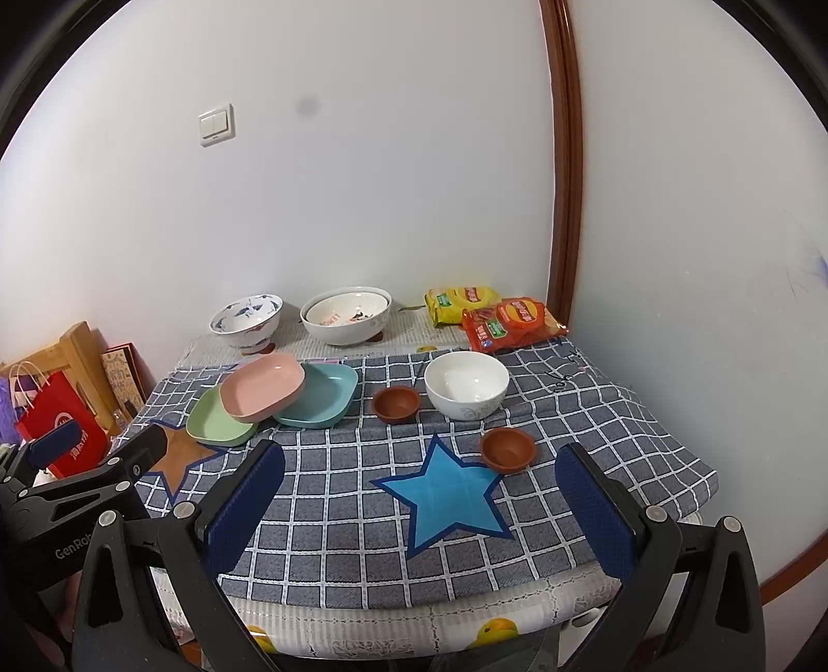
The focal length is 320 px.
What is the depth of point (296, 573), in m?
0.262
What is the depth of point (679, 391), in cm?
43.2
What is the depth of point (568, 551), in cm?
26.6
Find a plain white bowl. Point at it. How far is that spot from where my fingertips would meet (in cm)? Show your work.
Where the fingertips would meet: pixel (422, 440), depth: about 12.9 cm
Plain white bowl: pixel (467, 385), depth: about 49.4 cm
Ahead = object depth - fingertip depth = 49.4 - 12.9 = 36.5 cm
Right of the fingertips: about 7.2 cm
Down from the fingertips: about 1.5 cm
Straight-line distance = sqrt(ahead^2 + right^2 + down^2) = sqrt(36.5^2 + 7.2^2 + 1.5^2) = 37.2 cm
